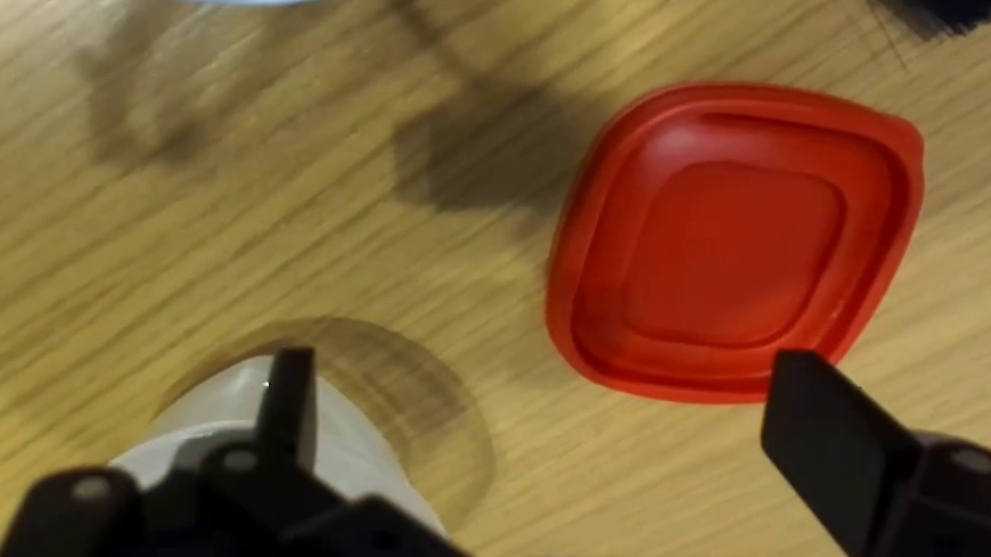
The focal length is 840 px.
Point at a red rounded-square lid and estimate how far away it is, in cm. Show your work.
Pixel: (730, 243)
Opposite edges: (565, 206), (889, 282)
Span in the image = sqrt((889 - 565)^2 + (282 - 206)^2) = 333 px
True span ≈ 11.5 cm
Distance = focal length * true span / span in the image = 840 * 11.5 / 333 = 29.0 cm
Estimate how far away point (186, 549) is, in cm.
11.2
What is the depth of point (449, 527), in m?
0.344
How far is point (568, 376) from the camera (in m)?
0.308
